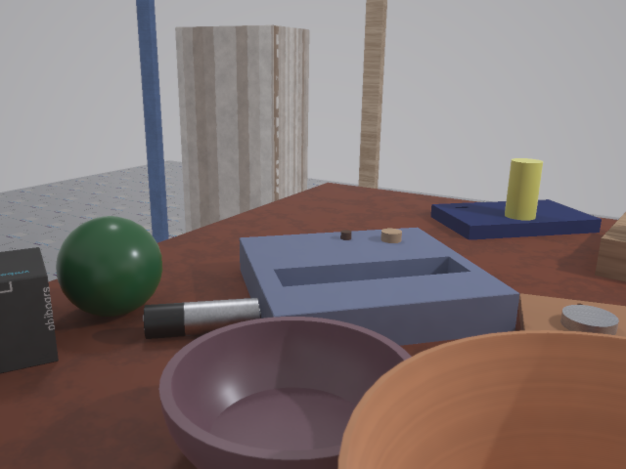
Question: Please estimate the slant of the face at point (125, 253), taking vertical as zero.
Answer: 29°.

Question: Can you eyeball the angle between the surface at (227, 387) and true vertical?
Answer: 38°.

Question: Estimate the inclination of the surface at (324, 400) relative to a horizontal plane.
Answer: 0°.

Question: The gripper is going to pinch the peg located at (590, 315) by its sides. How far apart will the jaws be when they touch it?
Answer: 0.032 metres.

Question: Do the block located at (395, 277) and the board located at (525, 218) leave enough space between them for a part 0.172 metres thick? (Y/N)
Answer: N.

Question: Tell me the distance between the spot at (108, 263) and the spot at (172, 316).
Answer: 0.051 metres.

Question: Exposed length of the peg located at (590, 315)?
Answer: 0.007 metres.

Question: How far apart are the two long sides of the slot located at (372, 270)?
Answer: 0.033 metres.

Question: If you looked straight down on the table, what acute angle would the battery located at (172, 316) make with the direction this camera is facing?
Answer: 78°.

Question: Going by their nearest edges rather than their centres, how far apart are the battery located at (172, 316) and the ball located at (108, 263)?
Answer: 0.011 metres.

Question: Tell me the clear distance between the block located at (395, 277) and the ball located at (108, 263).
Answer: 0.061 metres.

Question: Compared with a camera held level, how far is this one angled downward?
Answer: 17°.

